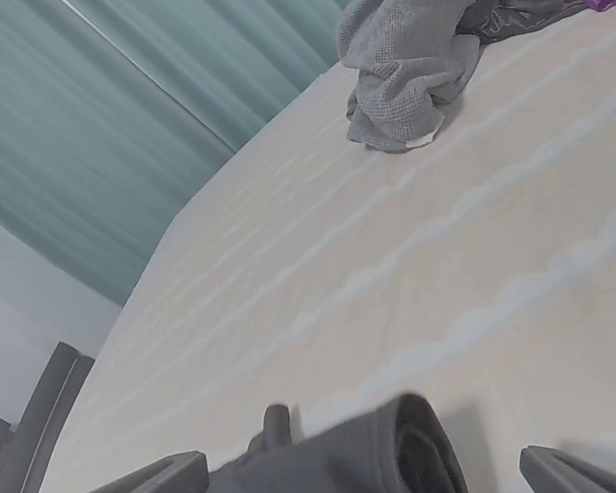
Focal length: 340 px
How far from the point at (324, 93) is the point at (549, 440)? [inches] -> Roughly 33 in.
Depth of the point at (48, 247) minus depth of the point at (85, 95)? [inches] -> My estimate is 24 in.
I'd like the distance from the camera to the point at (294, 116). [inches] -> Somewhere near 36 in.
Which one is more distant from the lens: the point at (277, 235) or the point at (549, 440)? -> I think the point at (277, 235).
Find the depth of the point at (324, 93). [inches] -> I'd say 32 in.
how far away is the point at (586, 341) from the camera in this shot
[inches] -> Roughly 4 in.
